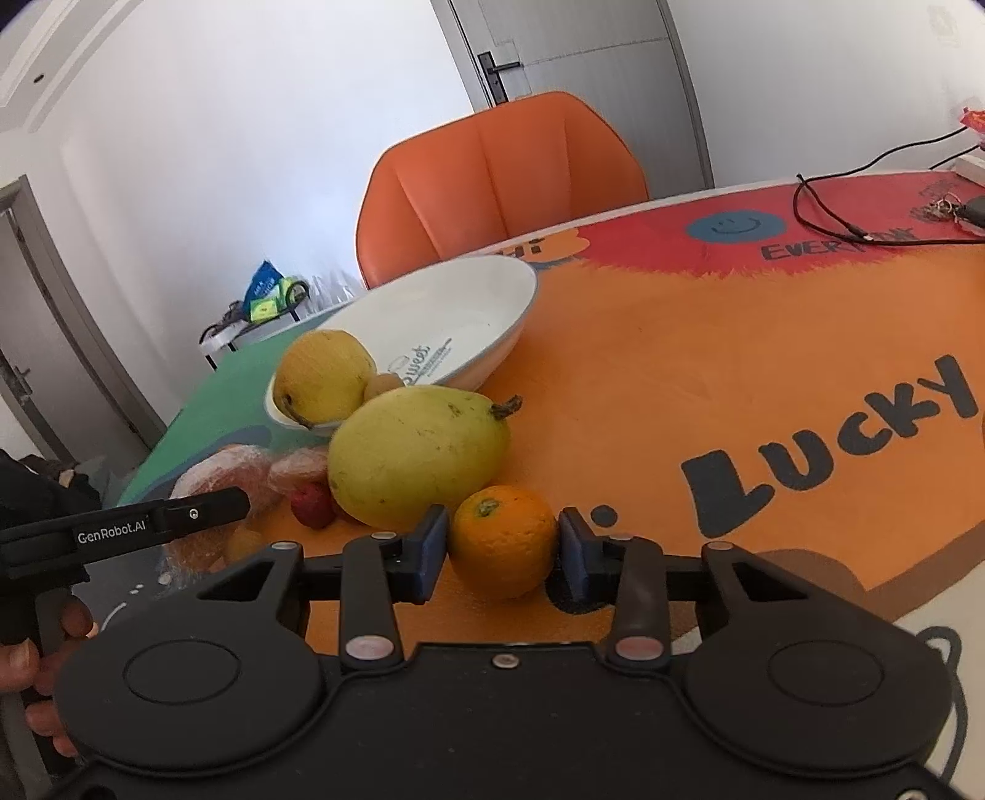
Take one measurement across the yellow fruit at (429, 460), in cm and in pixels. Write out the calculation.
True size: about 7.1 cm
Endpoints: (329, 446), (498, 470)
Size in the image = sqrt((498 - 329)^2 + (470 - 446)^2) = 171 px
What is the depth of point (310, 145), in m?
1.572
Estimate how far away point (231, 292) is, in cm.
196.3
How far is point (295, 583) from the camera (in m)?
0.077
